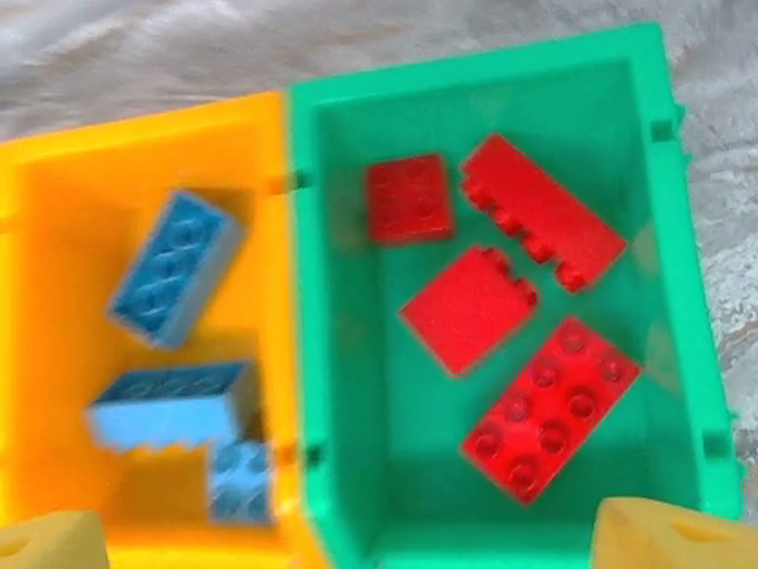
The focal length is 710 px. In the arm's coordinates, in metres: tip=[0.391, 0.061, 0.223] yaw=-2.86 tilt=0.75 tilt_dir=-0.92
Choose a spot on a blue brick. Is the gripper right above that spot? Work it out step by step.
Blue brick: pixel (186, 254)
Spot straight below the gripper: (505, 479)
Gap right in the image ≈ -0.128 m
Gap up in the image ≈ 0.094 m
Image right, in the arm's axes = (cos(yaw), sin(yaw)) = (cos(-2.86), sin(-2.86)) = (-0.961, -0.278)
Image up, in the arm's axes = (-sin(yaw), cos(yaw)) = (0.278, -0.961)
Move = gap right * image right + gap up * image up = -0.128 * (-0.961, -0.278) + 0.094 * (0.278, -0.961) = (0.149, -0.055) m
New position = tip + move = (0.391, 0.061) + (0.149, -0.055) = (0.540, 0.006) m
Length of the move = sqrt(0.149^2 + (-0.055)^2) = 0.159 m
Lined up (within 0.02 m)? 0.159 >= 0.02, so no
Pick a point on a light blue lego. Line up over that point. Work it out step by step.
Light blue lego: pixel (190, 405)
Spot straight below the gripper: (505, 479)
Gap right in the image ≈ -0.118 m
Gap up in the image ≈ 0.029 m
Image right, in the arm's axes = (cos(yaw), sin(yaw)) = (cos(-2.86), sin(-2.86)) = (-0.961, -0.278)
Image up, in the arm's axes = (-sin(yaw), cos(yaw)) = (0.278, -0.961)
Move = gap right * image right + gap up * image up = -0.118 * (-0.961, -0.278) + 0.029 * (0.278, -0.961) = (0.121, 0.005) m
New position = tip + move = (0.391, 0.061) + (0.121, 0.005) = (0.512, 0.066) m
Length of the move = sqrt(0.121^2 + 0.005^2) = 0.121 m
Lined up already (within 0.02 m)? 0.121 >= 0.02, so no
